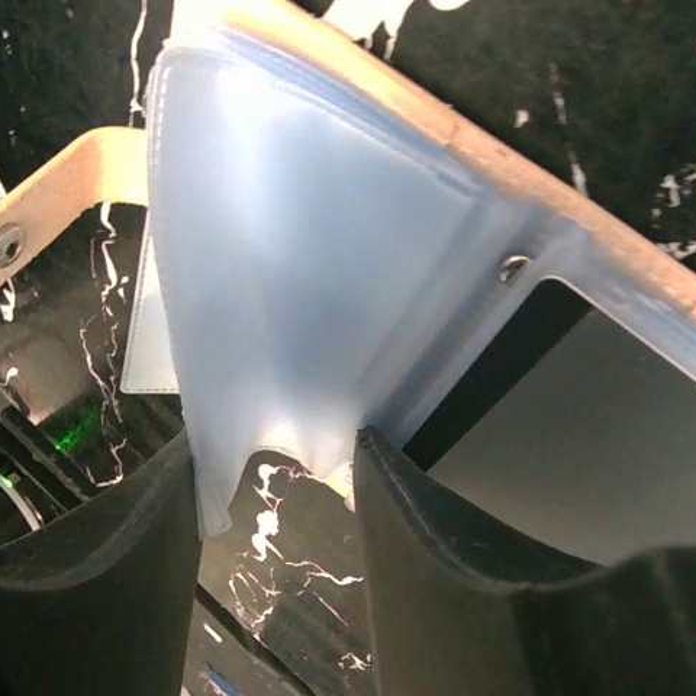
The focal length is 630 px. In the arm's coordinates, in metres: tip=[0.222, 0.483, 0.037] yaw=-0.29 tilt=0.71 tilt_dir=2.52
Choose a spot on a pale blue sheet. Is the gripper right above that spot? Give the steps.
Pale blue sheet: pixel (295, 261)
Going straight down, the gripper lands at: (290, 424)
Offset right in the image ≈ 0.002 m
Offset up in the image ≈ 0.045 m
Image right, in the arm's axes = (cos(yaw), sin(yaw)) = (cos(-0.29), sin(-0.29)) = (0.958, -0.286)
Image up, in the arm's axes = (-sin(yaw), cos(yaw)) = (0.286, 0.958)
Move = offset right × image right + offset up × image up = 0.002 × (0.958, -0.286) + 0.045 × (0.286, 0.958) = (0.015, 0.043) m
New position = tip + move = (0.222, 0.483) + (0.015, 0.043) = (0.237, 0.526) m
Length of the move = √(0.015² + 0.043²) = 0.046 m
Lined up (within 0.02 m)? 0.046 ≥ 0.02, so no
